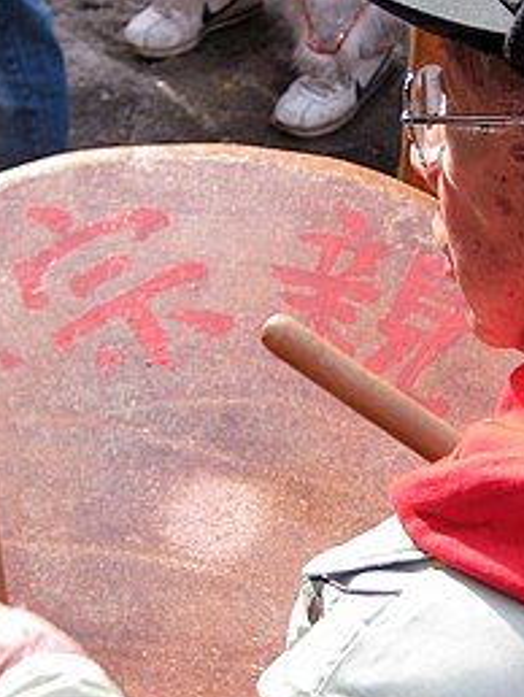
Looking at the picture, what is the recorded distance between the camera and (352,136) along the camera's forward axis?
12.1 ft

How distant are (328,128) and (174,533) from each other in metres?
2.13

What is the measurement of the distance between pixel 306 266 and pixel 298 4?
1.81 meters

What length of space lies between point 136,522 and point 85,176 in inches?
21.0

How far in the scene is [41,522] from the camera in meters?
1.64

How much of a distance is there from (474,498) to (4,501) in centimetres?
79

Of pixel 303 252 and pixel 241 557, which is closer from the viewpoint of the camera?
pixel 241 557

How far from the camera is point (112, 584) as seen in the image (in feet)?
5.20

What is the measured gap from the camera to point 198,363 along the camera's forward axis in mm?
1804

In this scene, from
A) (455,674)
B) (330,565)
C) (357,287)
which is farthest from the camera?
(357,287)

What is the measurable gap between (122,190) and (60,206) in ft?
0.25

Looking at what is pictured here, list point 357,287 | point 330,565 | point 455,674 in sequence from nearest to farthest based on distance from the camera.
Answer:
point 455,674 < point 330,565 < point 357,287

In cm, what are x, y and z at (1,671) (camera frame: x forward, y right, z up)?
(135, -20, -25)

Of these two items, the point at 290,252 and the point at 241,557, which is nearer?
the point at 241,557

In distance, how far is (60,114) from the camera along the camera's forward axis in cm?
301

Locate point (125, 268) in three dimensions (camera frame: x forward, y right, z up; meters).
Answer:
(1.90, -0.15, 0.09)

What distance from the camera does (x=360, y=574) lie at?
103 centimetres

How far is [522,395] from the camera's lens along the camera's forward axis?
107 cm

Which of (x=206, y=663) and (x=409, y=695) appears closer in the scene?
(x=409, y=695)

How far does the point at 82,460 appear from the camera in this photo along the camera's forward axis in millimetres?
1701

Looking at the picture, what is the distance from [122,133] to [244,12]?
55 cm

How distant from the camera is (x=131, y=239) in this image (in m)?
1.94

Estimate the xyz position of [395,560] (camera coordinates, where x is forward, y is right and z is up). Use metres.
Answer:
(1.01, 0.08, -0.13)
